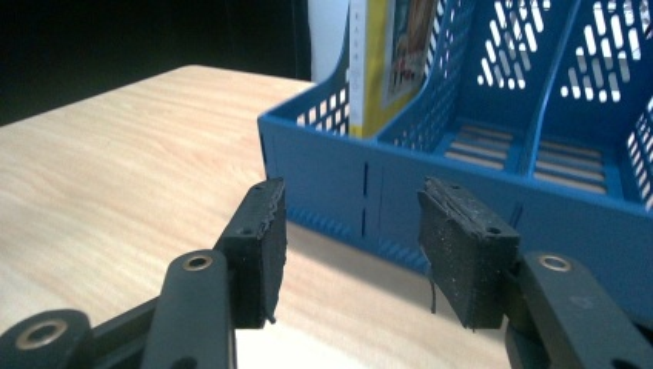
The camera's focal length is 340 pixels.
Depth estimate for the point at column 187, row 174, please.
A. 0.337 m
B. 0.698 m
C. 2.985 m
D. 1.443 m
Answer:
A
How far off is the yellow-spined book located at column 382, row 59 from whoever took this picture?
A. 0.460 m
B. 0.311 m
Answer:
B
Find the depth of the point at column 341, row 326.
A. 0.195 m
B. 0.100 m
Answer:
A
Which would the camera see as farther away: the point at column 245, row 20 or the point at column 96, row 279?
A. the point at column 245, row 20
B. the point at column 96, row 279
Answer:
A
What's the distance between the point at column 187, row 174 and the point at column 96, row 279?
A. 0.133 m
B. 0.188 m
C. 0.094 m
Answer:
A
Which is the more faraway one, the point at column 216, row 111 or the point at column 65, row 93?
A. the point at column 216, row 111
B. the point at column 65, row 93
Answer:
B
